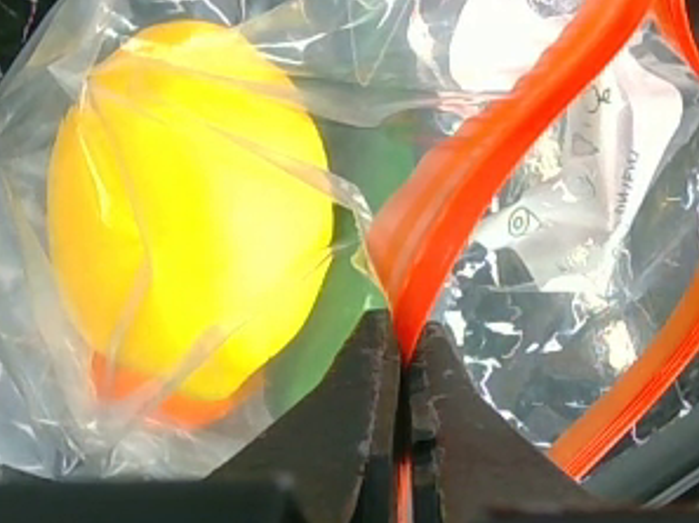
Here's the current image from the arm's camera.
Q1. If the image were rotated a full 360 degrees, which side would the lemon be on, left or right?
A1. left

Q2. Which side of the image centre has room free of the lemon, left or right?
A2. right

